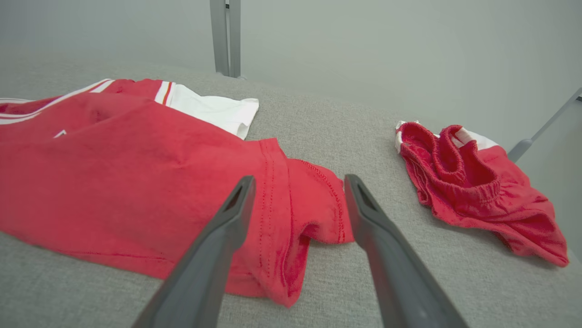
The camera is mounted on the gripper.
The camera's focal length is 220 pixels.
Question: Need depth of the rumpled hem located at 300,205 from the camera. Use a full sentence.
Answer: The scene depth at the rumpled hem located at 300,205 is 15.8 cm.

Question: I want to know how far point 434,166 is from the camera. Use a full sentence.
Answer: The range from the camera to point 434,166 is 24.5 cm.

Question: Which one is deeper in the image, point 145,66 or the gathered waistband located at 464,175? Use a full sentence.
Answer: Depth comparison of the gathered waistband located at 464,175 and point 145,66: the farther is point 145,66.

